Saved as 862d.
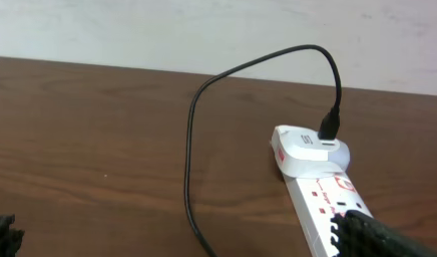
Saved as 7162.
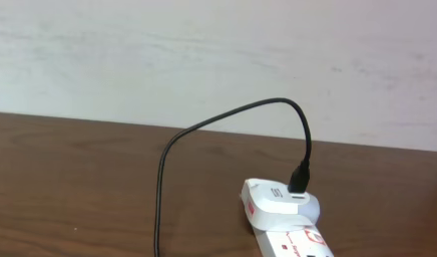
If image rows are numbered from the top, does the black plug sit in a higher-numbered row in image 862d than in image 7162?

No

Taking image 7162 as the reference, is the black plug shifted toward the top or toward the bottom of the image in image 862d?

Toward the top

